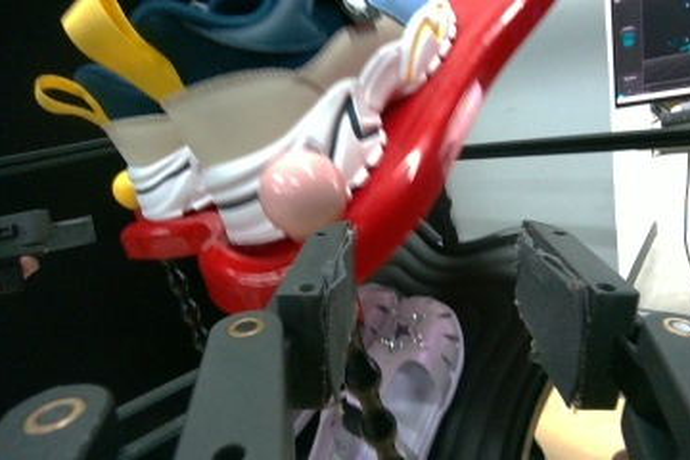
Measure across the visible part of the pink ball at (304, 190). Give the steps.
Physical size ≈ 3.5 cm
Opposite edges: (265, 214), (338, 171)
Apparent size = sqrt((338 - 265)^2 + (214 - 171)^2) = 85 px
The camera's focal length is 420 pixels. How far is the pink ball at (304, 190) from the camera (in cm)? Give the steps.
Depth = focal length * physical size / apparent size = 420 * 3.5 / 85 = 17.3 cm
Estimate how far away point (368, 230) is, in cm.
18.0
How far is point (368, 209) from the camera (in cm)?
18.2
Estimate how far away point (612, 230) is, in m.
1.582
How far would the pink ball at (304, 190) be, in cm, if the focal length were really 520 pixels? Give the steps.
Depth = focal length * physical size / apparent size = 520 * 3.5 / 85 = 21.4 cm
